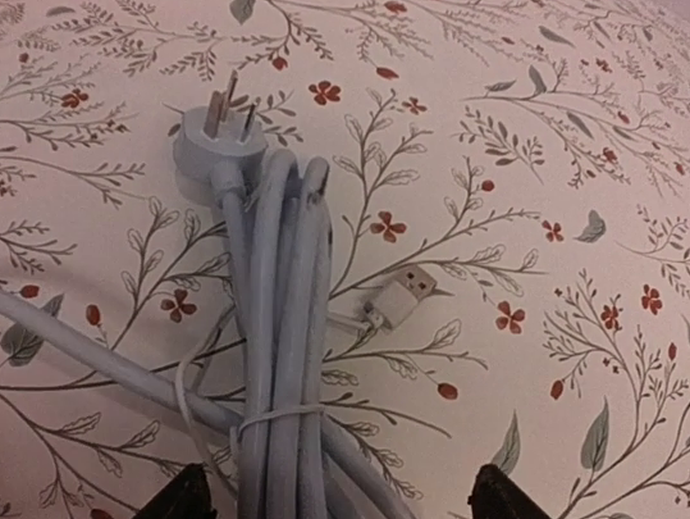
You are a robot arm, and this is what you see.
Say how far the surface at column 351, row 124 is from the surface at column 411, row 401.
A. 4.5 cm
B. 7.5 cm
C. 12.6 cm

C. 12.6 cm

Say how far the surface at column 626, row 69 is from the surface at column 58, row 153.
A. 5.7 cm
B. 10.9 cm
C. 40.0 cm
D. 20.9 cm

C. 40.0 cm

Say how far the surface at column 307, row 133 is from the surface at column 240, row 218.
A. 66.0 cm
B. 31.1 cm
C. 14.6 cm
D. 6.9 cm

D. 6.9 cm

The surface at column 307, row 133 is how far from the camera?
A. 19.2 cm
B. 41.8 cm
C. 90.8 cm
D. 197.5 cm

A. 19.2 cm

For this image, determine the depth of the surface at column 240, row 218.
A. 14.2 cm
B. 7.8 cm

A. 14.2 cm

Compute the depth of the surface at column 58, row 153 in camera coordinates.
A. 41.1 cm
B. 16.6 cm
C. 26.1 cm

B. 16.6 cm

